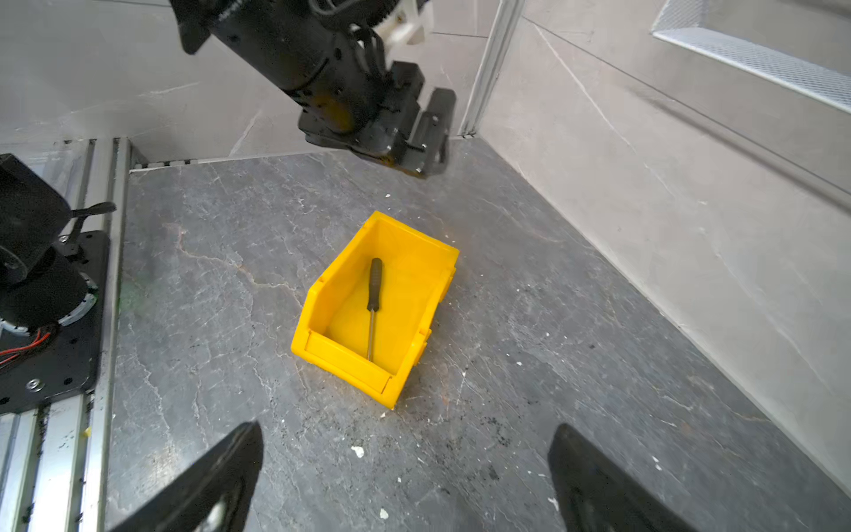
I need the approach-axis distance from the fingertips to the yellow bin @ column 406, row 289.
29 cm.

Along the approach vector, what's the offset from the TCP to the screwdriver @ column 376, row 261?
31 cm.

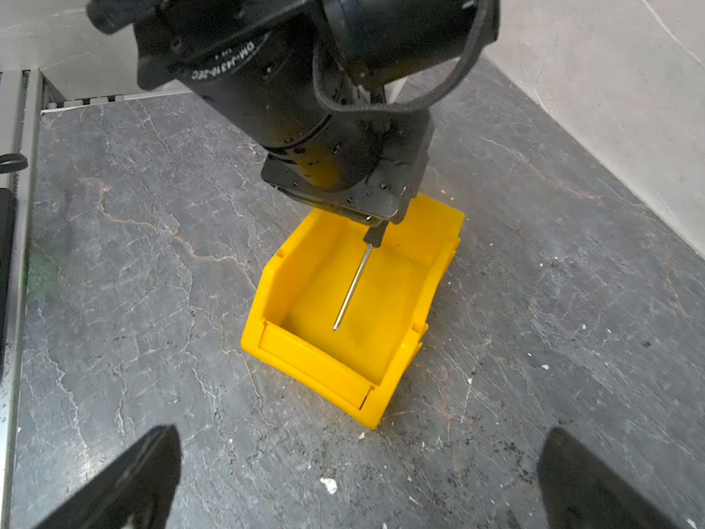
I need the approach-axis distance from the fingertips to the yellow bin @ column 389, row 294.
24 cm.

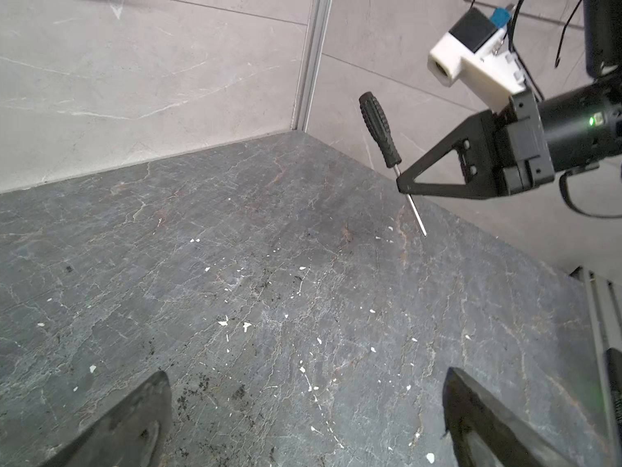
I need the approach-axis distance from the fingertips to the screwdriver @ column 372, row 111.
23 cm.

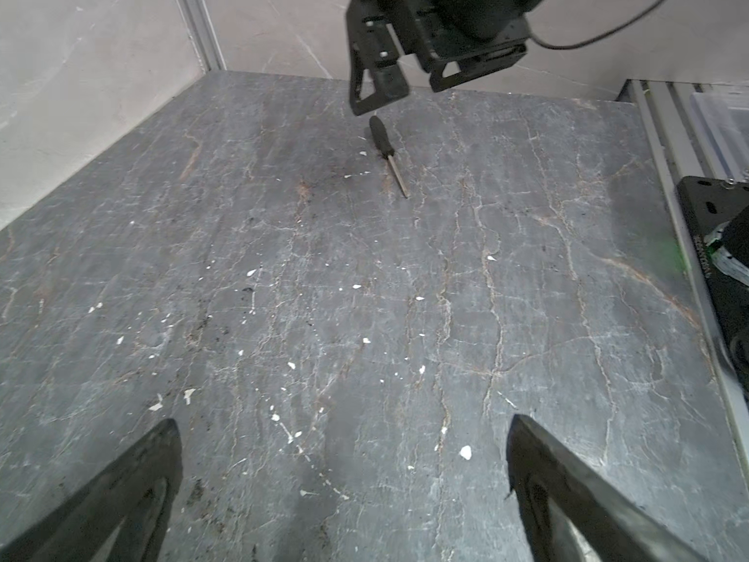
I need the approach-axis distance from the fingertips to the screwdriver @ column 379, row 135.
38 cm.

